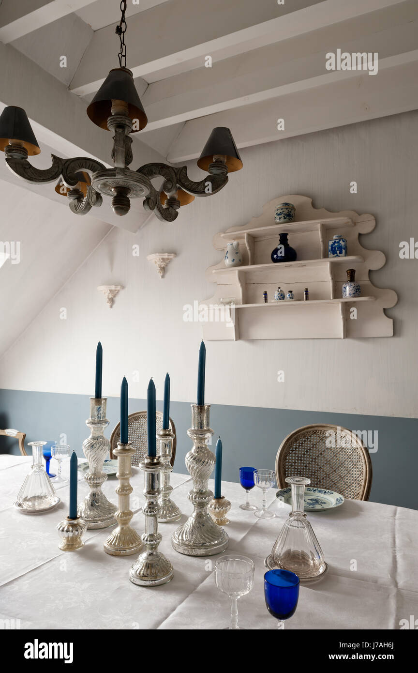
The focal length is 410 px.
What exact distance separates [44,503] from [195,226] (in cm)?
221

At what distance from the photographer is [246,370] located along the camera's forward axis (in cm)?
282

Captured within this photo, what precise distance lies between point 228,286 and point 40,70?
1.59m

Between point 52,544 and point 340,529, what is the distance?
810mm

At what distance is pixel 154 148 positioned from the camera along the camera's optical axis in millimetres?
2830

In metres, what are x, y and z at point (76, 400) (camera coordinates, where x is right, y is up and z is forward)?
(-1.14, -0.55, 3.55)

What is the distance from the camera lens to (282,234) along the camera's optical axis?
8.47ft

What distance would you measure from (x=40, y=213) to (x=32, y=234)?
7.3 inches

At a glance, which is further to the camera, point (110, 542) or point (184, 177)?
point (184, 177)

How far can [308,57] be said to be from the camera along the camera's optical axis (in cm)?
212

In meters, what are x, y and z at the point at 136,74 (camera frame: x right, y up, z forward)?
(-0.36, 1.30, 2.05)

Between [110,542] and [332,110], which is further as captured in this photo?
[332,110]

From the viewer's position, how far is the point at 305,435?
181 cm

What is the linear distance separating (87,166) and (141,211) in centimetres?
203

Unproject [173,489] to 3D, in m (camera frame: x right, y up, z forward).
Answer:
(-0.13, -0.58, 1.57)

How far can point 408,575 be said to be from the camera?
960 millimetres

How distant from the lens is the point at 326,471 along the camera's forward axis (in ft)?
5.62

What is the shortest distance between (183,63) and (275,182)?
35.3 inches

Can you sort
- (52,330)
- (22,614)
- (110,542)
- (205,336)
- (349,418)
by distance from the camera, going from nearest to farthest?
1. (22,614)
2. (110,542)
3. (349,418)
4. (205,336)
5. (52,330)

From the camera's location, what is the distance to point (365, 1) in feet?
5.27

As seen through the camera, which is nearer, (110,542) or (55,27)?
(110,542)

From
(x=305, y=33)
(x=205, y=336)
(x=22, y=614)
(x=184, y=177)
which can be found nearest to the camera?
(x=22, y=614)

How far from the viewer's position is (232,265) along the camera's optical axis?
107 inches
